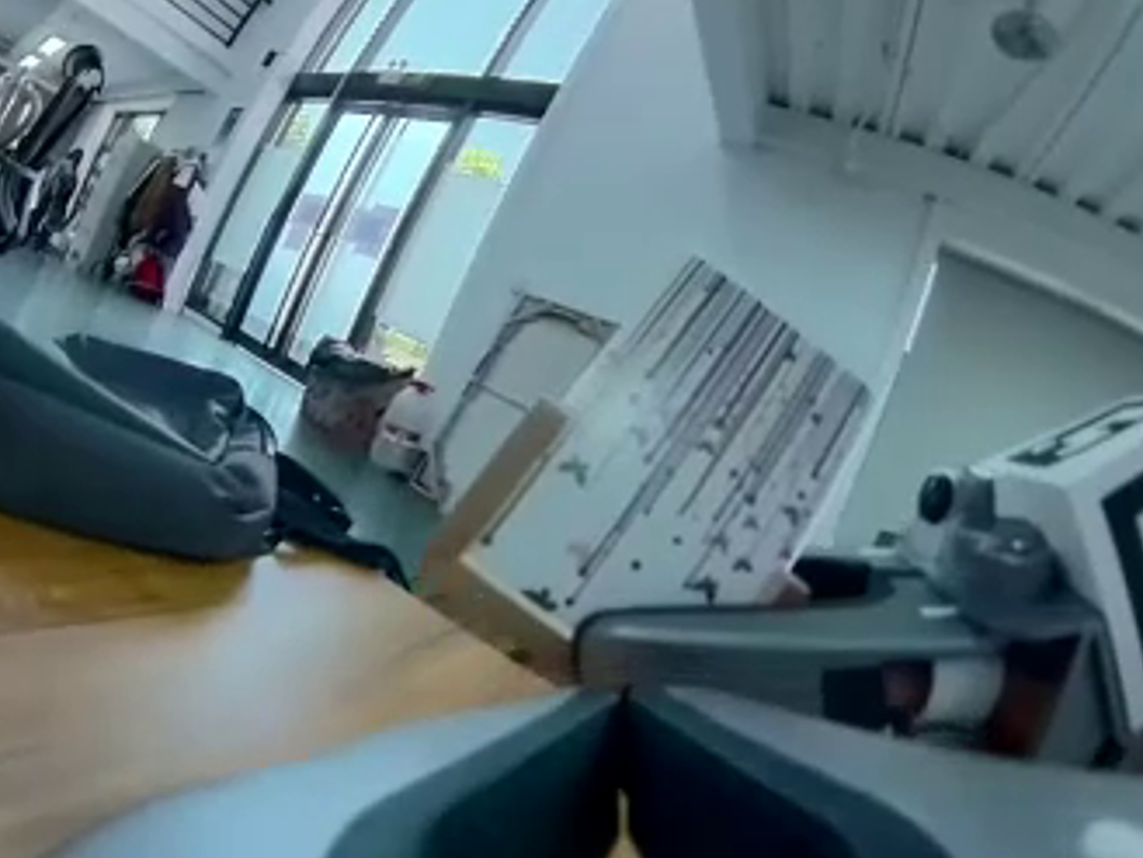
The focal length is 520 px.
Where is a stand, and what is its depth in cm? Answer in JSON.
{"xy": [661, 439], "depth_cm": 15.7}
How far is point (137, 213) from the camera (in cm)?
353.0
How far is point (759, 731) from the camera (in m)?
0.08
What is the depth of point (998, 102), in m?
1.70
